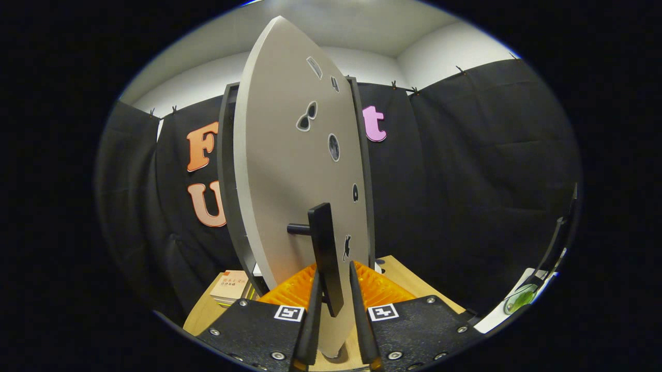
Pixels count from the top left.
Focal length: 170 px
- Compare the depth of the wooden table at column 408, row 281 and pixel column 390, row 101; which is closer to the camera?
- Should be the wooden table at column 408, row 281.
- What's the range from the camera to pixel column 422, row 293?
- Roughly 50.6 cm from the viewpoint.
- Can you estimate how far the wooden table at column 408, row 281 is from pixel column 256, row 303?
- I get 77.7 cm.
- If you measured straight from pixel column 229, row 118 to pixel column 441, row 269 with a ruler, what would you get?
- It's about 154.6 cm.
- Distance of pixel column 407, row 233 relative to pixel column 422, row 254?
- About 29.7 cm apart.
